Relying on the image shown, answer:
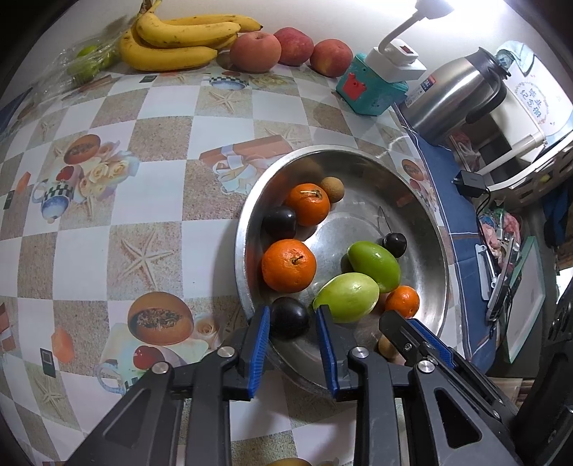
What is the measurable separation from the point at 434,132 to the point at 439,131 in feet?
0.04

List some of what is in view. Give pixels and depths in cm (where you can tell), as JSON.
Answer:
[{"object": "dark plum", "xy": [289, 317]}, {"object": "steel bowl", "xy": [434, 229], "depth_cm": 22.1}]

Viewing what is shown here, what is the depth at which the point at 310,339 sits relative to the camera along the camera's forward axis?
170 mm

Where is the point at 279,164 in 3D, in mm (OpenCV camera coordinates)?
(-9, -70, 165)

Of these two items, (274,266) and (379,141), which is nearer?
(274,266)

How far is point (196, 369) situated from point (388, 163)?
0.32 metres

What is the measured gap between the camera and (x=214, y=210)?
17.2cm

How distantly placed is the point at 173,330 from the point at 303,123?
0.826 feet

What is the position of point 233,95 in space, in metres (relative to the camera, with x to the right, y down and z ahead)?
(-0.068, -0.188, 0.209)

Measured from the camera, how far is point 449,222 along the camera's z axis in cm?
29.8

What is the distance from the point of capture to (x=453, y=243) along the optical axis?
287mm

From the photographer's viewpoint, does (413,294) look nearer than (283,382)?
No

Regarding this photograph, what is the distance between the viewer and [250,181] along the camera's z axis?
0.621 feet

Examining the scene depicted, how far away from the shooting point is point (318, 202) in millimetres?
171

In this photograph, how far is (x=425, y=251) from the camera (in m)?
0.23

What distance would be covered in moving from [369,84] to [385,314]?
30.0 cm

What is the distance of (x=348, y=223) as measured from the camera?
0.22m

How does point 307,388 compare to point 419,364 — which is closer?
point 419,364
